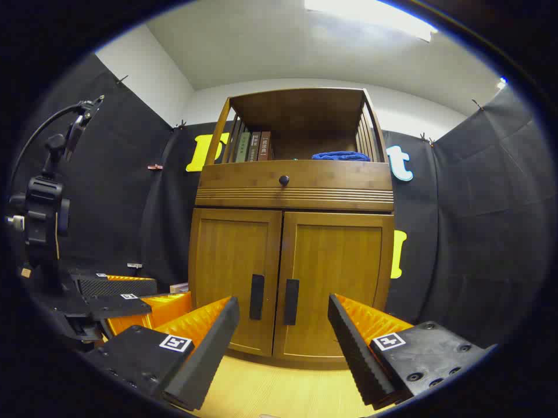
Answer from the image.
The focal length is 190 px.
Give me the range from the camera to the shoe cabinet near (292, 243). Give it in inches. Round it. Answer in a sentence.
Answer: From the viewpoint of this photo, the shoe cabinet near (292, 243) is 17 inches away.
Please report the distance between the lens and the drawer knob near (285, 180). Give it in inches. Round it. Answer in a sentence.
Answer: Looking through the camera, the drawer knob near (285, 180) is about 18 inches away.
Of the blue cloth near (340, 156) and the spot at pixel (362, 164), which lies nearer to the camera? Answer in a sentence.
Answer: From the camera's viewpoint, the closer of the blue cloth near (340, 156) and the spot at pixel (362, 164) is the spot at pixel (362, 164).
